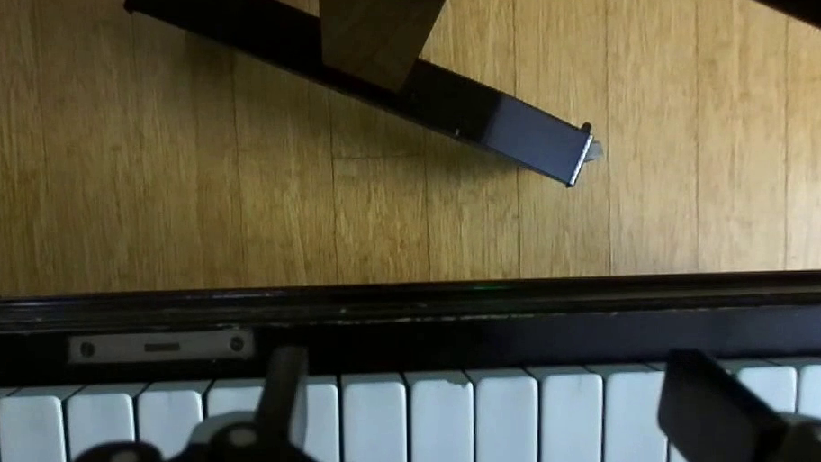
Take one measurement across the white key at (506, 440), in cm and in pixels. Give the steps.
Actual size ≈ 2.2 cm
Edge pixels: (476, 443), (537, 439)
Size in the image = √((537 − 476)² + (443 − 439)²) = 61 px
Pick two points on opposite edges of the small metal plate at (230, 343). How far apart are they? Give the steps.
Actual size ≈ 6.8 cm
Edge pixels: (69, 350), (253, 343)
Size in the image = √((253 − 69)² + (350 − 343)²) = 184 px
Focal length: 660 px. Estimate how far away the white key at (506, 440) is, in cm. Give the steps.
Distance from the camera = focal length × actual size ÷ size in the image = 660 × 2.2 ÷ 61 = 23.8 cm
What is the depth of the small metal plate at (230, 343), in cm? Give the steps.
Distance from the camera = focal length × actual size ÷ size in the image = 660 × 6.8 ÷ 184 = 24.4 cm
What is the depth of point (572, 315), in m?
0.250
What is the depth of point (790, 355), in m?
0.251
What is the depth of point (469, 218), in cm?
96.6
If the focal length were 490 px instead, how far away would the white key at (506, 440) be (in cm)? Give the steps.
Distance from the camera = focal length × actual size ÷ size in the image = 490 × 2.2 ÷ 61 = 17.7 cm
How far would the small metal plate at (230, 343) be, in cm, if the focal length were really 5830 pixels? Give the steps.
Distance from the camera = focal length × actual size ÷ size in the image = 5830 × 6.8 ÷ 184 = 215.5 cm
